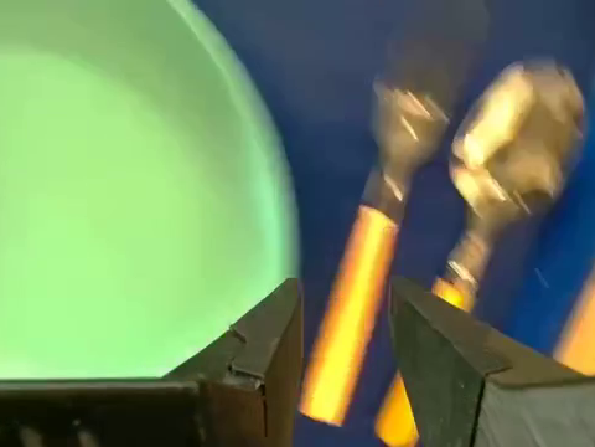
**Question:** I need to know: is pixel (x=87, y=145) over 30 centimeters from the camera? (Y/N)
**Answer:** N

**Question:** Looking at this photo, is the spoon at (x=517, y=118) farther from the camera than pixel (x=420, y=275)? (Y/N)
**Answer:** N

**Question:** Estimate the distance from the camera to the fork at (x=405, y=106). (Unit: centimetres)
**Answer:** Close to 17.2 centimeters.

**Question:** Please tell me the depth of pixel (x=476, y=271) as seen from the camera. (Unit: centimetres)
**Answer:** Roughly 18.6 centimeters from the viewpoint.

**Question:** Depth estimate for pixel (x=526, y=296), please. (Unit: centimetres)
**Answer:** Estimated at 18.3 centimeters.

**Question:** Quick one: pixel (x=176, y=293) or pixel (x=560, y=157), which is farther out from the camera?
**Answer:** Farther: pixel (x=176, y=293)

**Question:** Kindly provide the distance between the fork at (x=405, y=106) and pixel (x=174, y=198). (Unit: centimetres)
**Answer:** I'd say 11.6 centimeters.

